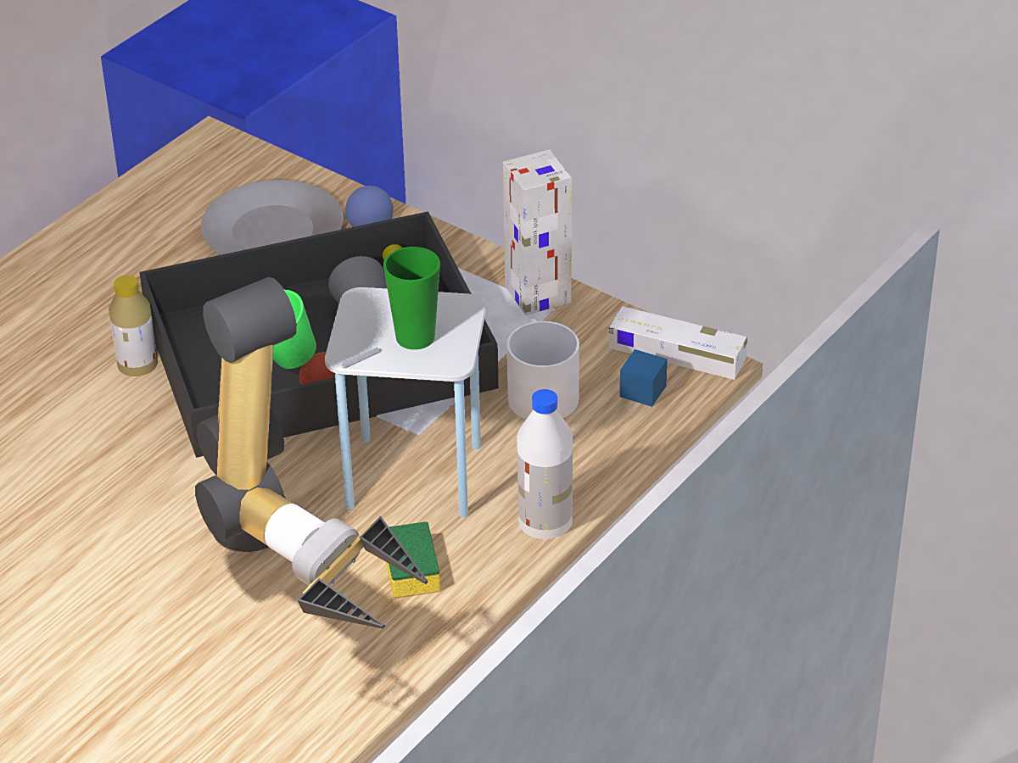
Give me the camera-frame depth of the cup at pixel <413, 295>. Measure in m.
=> 2.81
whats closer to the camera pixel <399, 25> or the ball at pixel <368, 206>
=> ball at pixel <368, 206>
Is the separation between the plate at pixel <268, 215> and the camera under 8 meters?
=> Yep
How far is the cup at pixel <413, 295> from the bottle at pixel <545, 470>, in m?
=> 0.27
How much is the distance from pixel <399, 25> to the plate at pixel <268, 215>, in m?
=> 1.98
